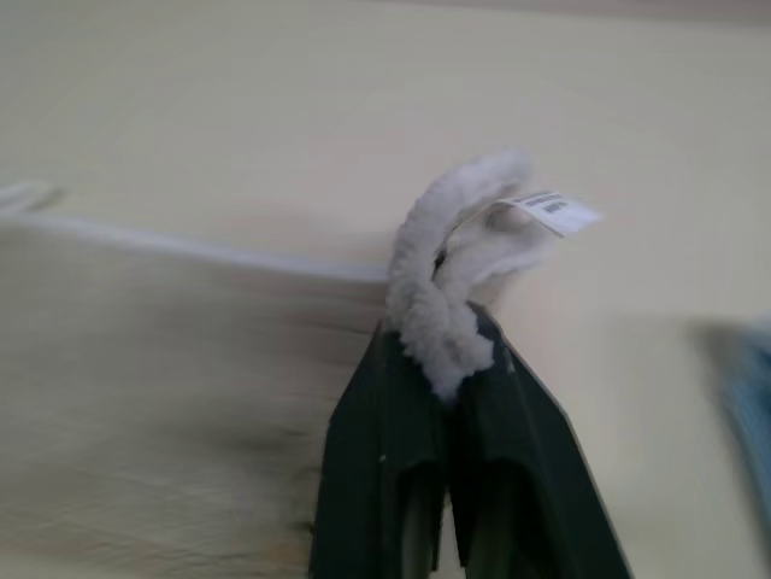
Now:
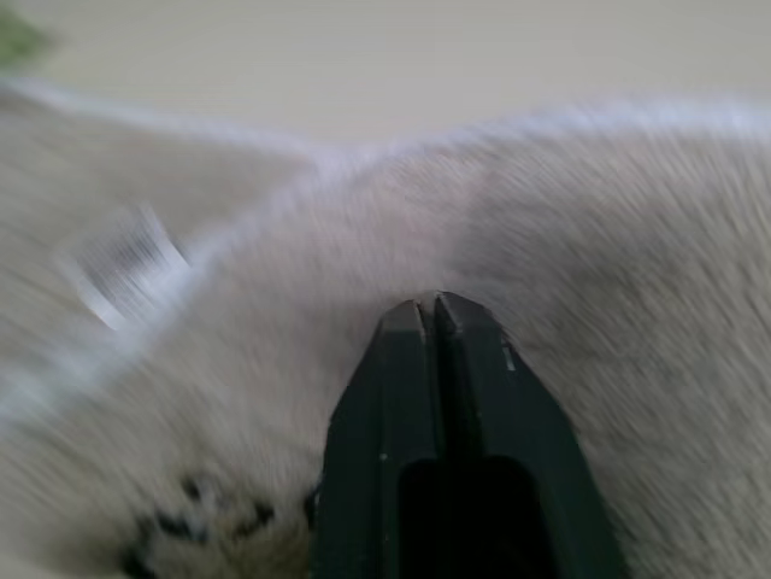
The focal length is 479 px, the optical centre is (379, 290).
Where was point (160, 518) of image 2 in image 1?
out of view
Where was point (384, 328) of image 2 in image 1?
on the gripper
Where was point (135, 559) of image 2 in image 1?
out of view
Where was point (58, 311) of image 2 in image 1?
out of view
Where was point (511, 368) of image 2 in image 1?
on the gripper
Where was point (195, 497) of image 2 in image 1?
out of view
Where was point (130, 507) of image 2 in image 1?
out of view
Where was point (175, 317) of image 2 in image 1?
out of view
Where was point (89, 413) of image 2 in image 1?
out of view
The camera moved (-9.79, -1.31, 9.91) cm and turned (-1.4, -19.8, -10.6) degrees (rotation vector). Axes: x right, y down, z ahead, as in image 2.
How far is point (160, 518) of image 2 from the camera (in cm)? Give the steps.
Match in image 1: out of view, so can't triangulate
Estimated depth ~ 8.7 cm
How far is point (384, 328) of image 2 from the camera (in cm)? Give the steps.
Match in image 1: it moves with the camera, so can't triangulate
Estimated depth ~ 8.0 cm
